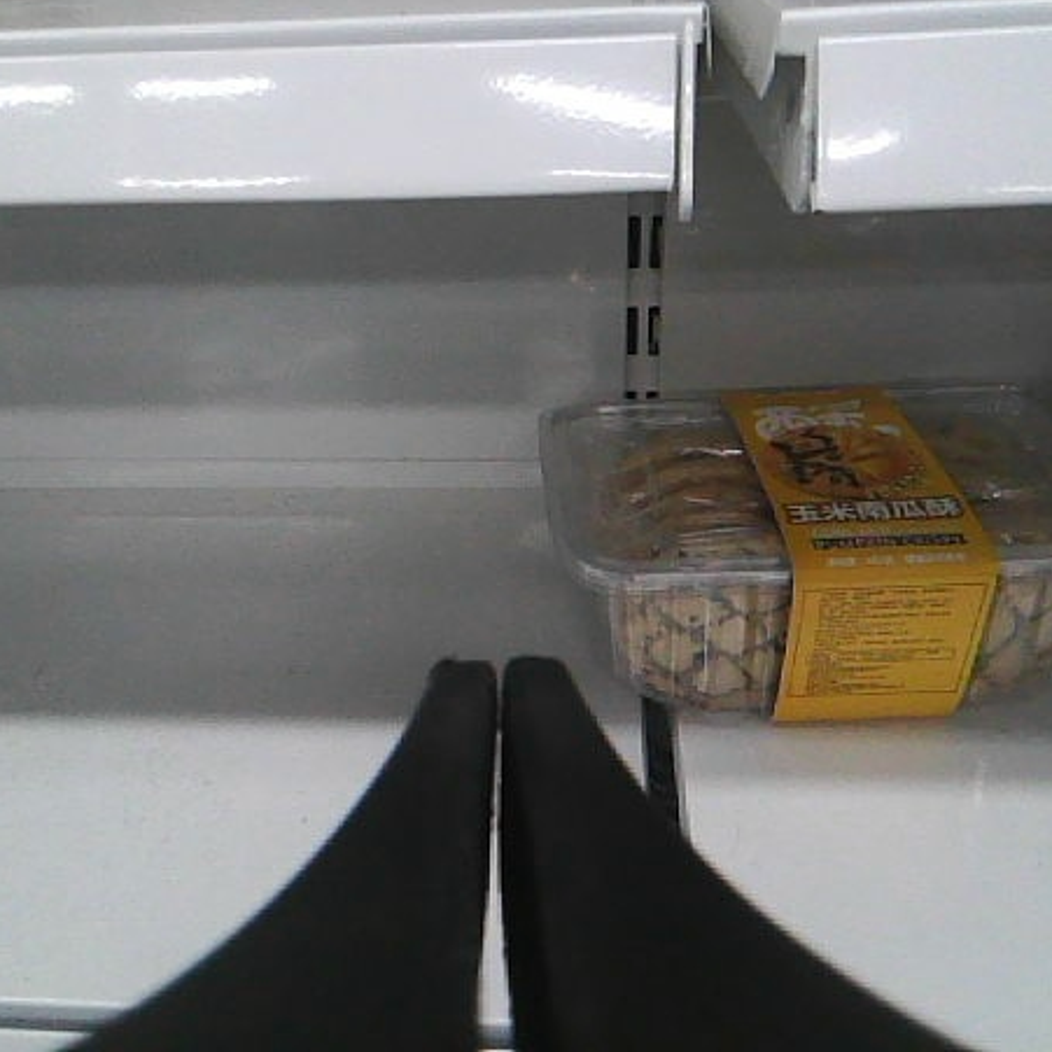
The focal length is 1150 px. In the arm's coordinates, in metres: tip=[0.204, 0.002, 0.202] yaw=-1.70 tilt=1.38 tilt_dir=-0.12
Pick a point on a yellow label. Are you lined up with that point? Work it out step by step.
Yellow label: at (847, 549)
Spot straight below the gripper: below the image
Gap right in the image ~ 0.123 m
Gap up in the image ~ 0.242 m
Image right, in the arm's axes = (cos(yaw), sin(yaw)) = (cos(-1.70), sin(-1.70)) = (-0.129, -0.992)
Image up, in the arm's axes = (-sin(yaw), cos(yaw)) = (0.992, -0.129)
Move = gap right * image right + gap up * image up = 0.123 * (-0.129, -0.992) + 0.242 * (0.992, -0.129) = (0.224, -0.153) m
Target = tip + move = (0.204, 0.002) + (0.224, -0.153) = (0.428, -0.151) m
Length of the move = sqrt(0.224**2 + (-0.153)**2) = 0.271 m
Lined up (within 0.02 m)? 0.271 >= 0.02, so no
